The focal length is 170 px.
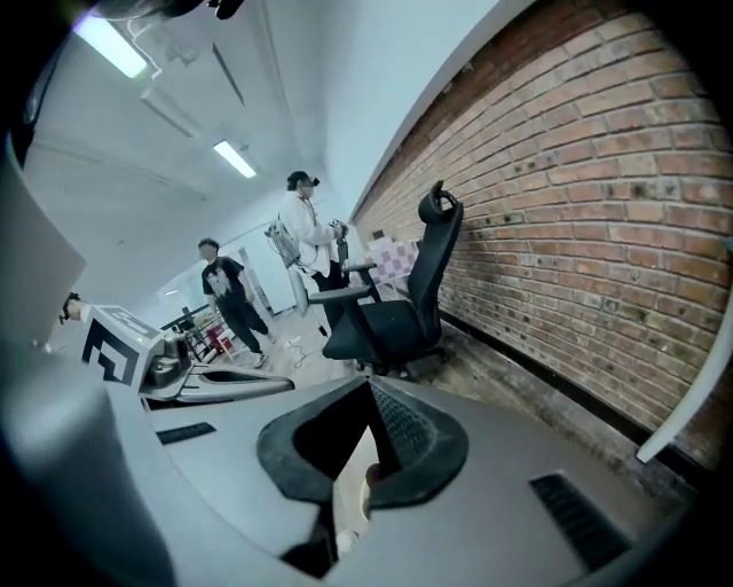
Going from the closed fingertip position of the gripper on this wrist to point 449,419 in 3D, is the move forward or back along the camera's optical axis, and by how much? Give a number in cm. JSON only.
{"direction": "back", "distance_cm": 5.2}

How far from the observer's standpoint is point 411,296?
96.5cm

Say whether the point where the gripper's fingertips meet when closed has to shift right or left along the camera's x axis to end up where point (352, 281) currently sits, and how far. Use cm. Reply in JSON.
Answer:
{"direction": "left", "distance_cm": 12.8}

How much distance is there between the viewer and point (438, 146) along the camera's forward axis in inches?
28.76

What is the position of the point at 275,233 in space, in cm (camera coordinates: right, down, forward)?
(-77.1, -48.1, 126.8)

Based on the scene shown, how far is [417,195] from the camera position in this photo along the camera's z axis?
3.738 feet

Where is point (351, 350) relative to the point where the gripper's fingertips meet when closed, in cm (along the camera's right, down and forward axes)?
(-7.8, 20.9, 64.6)

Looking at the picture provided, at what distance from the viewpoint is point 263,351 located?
2.226 meters

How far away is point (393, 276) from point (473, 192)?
0.833 meters

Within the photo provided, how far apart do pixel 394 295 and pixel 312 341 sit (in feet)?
4.207

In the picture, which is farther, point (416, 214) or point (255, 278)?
point (255, 278)

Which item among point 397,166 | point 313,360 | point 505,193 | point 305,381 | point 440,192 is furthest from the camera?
point 313,360

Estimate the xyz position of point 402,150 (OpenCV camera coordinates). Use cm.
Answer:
(23.4, -101.2, 102.3)

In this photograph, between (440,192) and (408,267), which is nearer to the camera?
(440,192)

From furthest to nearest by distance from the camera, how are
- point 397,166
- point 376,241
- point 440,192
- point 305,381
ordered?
1. point 376,241
2. point 305,381
3. point 397,166
4. point 440,192

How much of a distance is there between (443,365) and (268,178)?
458.2cm

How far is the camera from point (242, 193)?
3.062 m

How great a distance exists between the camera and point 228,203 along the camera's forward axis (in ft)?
9.967

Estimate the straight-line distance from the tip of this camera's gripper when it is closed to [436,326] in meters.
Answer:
0.743

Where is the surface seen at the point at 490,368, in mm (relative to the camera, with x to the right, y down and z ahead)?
(706, 447, 841)

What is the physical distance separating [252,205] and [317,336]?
11.024 feet

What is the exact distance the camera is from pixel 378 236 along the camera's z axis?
6.009ft

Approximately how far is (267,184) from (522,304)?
15.162ft

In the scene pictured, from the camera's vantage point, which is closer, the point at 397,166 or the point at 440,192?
the point at 440,192

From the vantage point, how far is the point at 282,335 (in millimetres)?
2590

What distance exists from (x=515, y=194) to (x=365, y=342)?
850mm

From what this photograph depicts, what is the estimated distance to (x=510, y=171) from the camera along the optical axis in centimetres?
47.1
